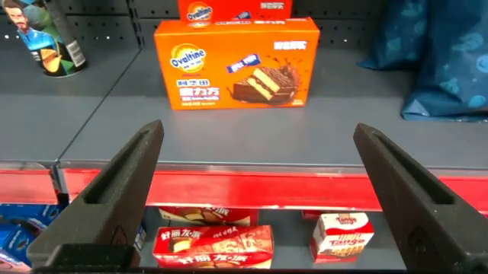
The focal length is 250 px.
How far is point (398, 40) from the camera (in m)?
0.391
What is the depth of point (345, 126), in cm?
30.3
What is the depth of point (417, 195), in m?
0.079
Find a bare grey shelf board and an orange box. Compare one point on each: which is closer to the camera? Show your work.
Bare grey shelf board: pixel (48, 105), depth ≈ 33.6 cm
Orange box: pixel (236, 64), depth ≈ 28.3 cm
Depths: 28.3 < 33.6
Closer: orange box
